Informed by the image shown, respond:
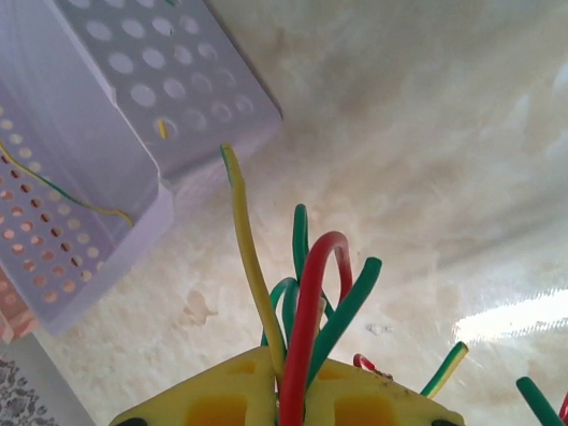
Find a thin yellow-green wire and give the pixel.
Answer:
(42, 179)

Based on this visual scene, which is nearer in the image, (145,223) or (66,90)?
(145,223)

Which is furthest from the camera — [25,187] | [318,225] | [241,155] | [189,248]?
[25,187]

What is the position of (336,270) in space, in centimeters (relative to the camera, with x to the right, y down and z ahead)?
(2.8, 3.1, 22.8)

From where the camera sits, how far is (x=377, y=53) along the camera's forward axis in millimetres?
167

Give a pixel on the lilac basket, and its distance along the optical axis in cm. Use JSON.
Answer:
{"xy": [106, 81], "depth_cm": 14.3}

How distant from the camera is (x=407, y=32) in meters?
0.157

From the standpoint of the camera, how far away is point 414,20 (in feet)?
0.504

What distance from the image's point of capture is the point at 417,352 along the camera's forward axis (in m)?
0.217

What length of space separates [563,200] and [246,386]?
13.4 centimetres

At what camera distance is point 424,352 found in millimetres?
214

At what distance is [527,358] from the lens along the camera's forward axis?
0.181 metres

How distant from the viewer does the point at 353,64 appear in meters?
0.175

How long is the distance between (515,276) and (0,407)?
0.821 m

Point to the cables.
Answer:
(316, 284)

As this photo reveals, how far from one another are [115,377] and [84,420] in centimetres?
30.1

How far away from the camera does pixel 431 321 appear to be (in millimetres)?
204

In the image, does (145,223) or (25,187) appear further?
(25,187)

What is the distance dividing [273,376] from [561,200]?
0.128 meters

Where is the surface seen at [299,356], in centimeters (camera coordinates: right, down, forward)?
(0.2, 2.3, 6.6)
